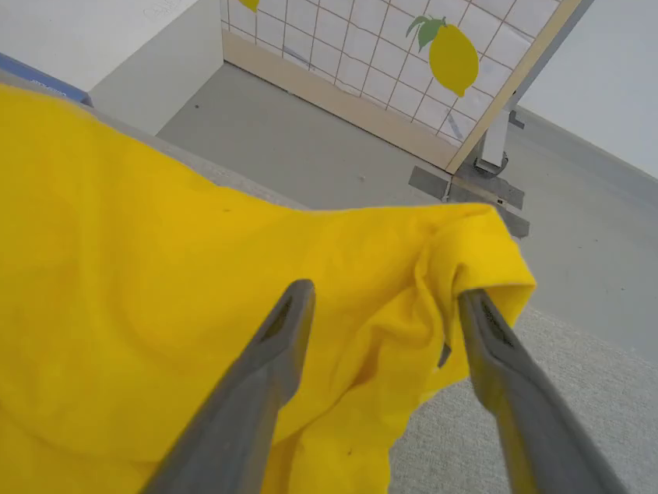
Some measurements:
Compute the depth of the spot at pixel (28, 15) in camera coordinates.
Looks like 515mm.
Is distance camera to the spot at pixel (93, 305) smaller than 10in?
yes
